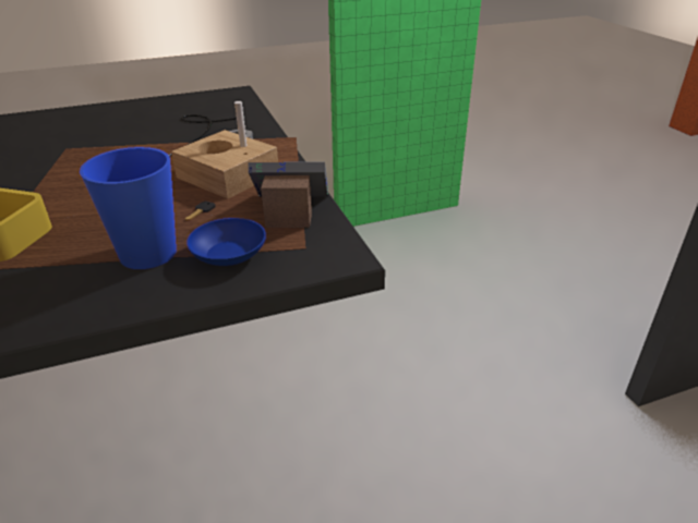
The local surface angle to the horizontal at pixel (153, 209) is 83°.
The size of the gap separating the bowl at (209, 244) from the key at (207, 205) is 2.3 inches.
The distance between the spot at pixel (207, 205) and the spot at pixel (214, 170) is 1.9 inches.
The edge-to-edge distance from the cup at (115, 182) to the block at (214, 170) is 4.2 inches.
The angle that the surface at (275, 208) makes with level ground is 90°.
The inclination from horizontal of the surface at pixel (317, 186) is 49°.
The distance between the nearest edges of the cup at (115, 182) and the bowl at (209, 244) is 0.6 inches.
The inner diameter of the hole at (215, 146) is 1.9 inches.
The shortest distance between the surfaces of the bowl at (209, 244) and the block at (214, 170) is 3.6 inches.
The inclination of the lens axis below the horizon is 34°.
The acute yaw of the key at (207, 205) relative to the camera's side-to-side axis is 63°.
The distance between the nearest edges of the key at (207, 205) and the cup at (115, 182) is 1.8 inches.
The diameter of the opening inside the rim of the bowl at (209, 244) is 3.2 inches.
